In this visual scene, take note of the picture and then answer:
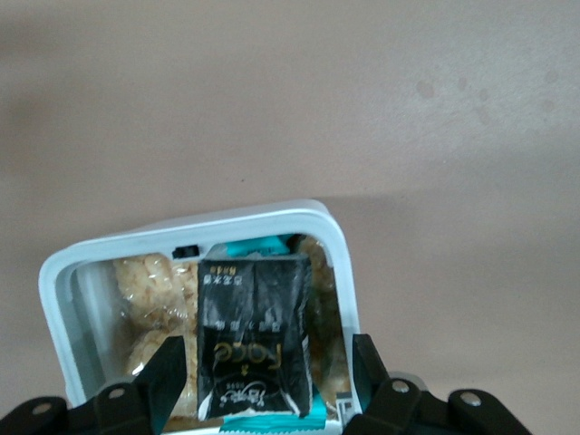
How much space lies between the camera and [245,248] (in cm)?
17.2

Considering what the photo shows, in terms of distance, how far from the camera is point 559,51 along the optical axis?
0.247m

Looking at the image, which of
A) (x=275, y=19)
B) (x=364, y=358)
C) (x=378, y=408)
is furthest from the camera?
(x=275, y=19)

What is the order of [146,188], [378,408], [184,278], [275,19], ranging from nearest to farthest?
[378,408], [184,278], [275,19], [146,188]

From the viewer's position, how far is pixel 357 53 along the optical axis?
10.09 inches

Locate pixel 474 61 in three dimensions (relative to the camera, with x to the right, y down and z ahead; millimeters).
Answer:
(132, -114, 252)

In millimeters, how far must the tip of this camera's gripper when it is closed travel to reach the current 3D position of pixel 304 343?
17

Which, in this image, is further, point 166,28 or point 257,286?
point 166,28

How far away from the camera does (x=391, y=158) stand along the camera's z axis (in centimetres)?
26.5

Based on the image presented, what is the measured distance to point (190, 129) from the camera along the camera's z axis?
0.890 ft

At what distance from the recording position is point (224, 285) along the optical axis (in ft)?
0.553

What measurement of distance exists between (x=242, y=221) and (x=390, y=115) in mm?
163

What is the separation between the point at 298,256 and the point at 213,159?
13.9 cm

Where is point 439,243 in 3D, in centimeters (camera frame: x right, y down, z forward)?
(11.5, 1.9, 27.2)

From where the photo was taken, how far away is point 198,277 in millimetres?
174

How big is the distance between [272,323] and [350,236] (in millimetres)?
128

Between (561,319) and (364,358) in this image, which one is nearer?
(364,358)

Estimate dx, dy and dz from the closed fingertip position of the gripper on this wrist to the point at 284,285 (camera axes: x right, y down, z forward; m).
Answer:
(0.007, -0.029, 0.002)

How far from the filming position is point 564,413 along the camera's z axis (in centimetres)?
28.6

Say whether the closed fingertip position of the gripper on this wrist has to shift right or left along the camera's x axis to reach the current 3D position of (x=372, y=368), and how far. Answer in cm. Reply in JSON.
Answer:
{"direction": "right", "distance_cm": 3.9}

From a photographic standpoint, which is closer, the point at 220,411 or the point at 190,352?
the point at 220,411

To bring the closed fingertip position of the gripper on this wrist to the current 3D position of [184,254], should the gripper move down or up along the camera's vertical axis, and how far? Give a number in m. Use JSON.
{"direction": "up", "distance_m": 0.043}

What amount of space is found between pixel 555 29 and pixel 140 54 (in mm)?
302

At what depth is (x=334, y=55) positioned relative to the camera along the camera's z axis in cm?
25.7

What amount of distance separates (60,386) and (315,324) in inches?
10.59

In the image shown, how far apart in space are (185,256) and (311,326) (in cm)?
7.5

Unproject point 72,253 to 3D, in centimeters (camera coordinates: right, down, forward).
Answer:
(-10.7, 1.7, 16.9)
